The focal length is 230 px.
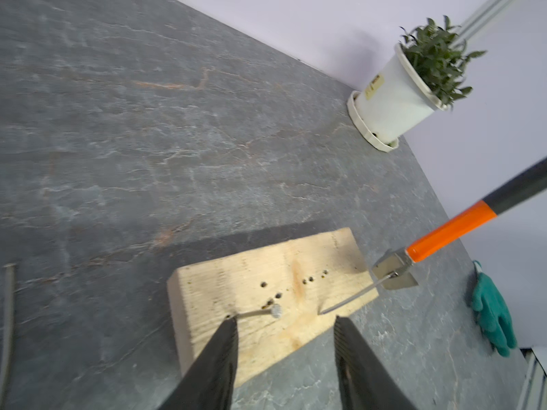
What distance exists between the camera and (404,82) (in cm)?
42.9

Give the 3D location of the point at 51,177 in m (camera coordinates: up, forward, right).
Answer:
(0.020, 0.178, -0.166)

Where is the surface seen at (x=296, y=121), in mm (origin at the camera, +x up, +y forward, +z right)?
(135, 392, 40)

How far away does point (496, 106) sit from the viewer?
540 mm

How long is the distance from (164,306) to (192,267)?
44 millimetres

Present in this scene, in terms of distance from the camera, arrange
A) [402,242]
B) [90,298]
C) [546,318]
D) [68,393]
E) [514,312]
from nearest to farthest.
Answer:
[68,393] < [90,298] < [402,242] < [546,318] < [514,312]

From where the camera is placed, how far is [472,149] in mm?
571

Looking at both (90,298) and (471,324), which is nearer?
(90,298)

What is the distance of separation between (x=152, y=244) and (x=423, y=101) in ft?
1.682

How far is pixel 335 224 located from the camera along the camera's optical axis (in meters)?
0.330

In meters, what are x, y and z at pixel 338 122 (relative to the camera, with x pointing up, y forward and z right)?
(0.164, 0.479, 0.139)

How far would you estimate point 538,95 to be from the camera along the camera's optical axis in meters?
0.488

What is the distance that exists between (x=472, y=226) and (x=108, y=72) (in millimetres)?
363

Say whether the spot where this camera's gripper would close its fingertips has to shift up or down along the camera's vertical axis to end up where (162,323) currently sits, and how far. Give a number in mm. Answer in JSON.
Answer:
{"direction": "down", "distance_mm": 33}

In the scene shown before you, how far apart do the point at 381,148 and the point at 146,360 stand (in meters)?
0.541

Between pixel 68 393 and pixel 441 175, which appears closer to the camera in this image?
pixel 68 393

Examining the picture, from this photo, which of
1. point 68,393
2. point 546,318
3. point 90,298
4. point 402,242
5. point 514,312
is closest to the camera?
point 68,393

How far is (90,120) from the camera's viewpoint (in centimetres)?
21.2

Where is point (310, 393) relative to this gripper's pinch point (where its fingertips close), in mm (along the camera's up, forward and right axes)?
(-111, 114, 30)

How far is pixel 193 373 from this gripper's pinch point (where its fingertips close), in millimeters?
39

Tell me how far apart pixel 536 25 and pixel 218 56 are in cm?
71.1

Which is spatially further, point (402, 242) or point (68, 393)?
point (402, 242)

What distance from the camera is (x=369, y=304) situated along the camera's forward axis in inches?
11.75

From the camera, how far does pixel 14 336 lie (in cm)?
13.8

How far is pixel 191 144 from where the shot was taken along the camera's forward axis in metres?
0.257

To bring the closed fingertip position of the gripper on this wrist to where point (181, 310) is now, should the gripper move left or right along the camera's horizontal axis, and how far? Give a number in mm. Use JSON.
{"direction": "left", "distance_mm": 65}

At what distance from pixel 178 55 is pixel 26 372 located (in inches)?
12.74
